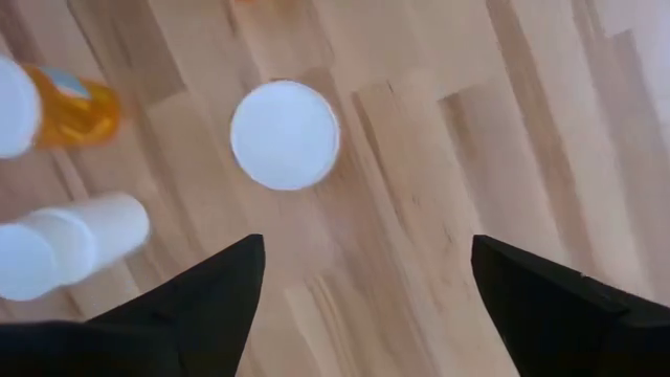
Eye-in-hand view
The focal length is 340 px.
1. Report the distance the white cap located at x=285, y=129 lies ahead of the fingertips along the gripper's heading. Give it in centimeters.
Looks like 4.2 centimeters.
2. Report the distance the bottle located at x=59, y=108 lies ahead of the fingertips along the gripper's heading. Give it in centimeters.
Looks like 6.5 centimeters.
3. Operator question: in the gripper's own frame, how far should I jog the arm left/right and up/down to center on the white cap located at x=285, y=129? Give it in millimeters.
Move 33 millimeters left and 30 millimeters up.
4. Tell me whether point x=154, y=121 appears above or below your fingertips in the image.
In the image, point x=154, y=121 is above the fingertips.
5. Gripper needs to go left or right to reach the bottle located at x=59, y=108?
From what I can see, left.
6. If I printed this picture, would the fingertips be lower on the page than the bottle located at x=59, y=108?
Yes.
